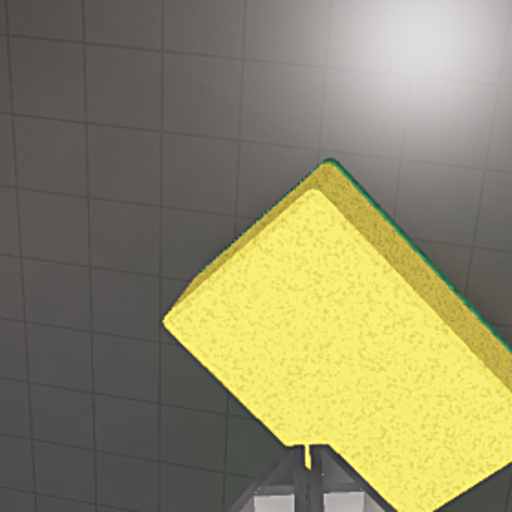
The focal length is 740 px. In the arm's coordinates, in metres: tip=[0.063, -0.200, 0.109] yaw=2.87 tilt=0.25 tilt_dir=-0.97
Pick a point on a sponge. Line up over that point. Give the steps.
Sponge: at (361, 346)
Spot straight below the gripper: (349, 306)
Error right in the image ≈ 0.003 m
Error up in the image ≈ -0.013 m
Image right, in the arm's axes = (cos(yaw), sin(yaw)) = (cos(2.87), sin(2.87)) = (-0.963, 0.268)
Image up, in the arm's axes = (-sin(yaw), cos(yaw)) = (-0.268, -0.963)
Move = error right × image right + error up × image up = 0.003 × (-0.963, 0.268) + (-0.013) × (-0.268, -0.963) = (0.001, 0.013) m
Target = tip + move = (0.063, -0.200) + (0.001, 0.013) = (0.064, -0.187) m
Length of the move = √(0.001² + 0.013²) = 0.013 m
Lined up before the move (within 0.02 m)? 0.013 < 0.02, so yes
